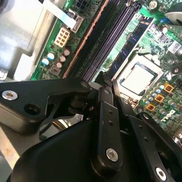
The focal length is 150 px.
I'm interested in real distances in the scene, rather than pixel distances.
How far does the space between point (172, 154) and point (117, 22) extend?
135mm

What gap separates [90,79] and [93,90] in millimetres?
74

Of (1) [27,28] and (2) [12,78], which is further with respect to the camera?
(2) [12,78]

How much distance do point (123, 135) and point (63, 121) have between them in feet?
0.49

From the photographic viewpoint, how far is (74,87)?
103 millimetres

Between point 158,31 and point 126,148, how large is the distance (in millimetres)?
144

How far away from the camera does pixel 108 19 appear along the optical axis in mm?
157

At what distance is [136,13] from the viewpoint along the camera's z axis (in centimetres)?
15.7

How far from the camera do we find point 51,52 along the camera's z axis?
0.18m

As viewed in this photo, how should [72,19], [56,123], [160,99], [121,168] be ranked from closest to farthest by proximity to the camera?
[121,168]
[72,19]
[160,99]
[56,123]

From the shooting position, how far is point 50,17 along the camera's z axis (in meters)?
0.17

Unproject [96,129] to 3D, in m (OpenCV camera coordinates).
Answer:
(0.003, 0.020, 0.079)

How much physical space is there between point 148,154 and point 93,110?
0.154ft

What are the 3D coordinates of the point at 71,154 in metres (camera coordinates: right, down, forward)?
(-0.008, 0.027, 0.063)

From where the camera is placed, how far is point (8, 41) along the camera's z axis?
0.19 meters

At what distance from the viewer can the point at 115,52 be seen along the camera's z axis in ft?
0.59

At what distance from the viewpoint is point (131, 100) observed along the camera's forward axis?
209mm

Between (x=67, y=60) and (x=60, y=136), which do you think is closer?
(x=60, y=136)

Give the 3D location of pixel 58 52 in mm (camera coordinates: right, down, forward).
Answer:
(-38, -46, 178)

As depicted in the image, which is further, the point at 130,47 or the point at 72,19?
the point at 130,47

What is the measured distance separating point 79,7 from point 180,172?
0.535 ft

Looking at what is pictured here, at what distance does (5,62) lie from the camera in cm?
20.6

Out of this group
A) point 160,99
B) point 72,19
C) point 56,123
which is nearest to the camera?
point 72,19
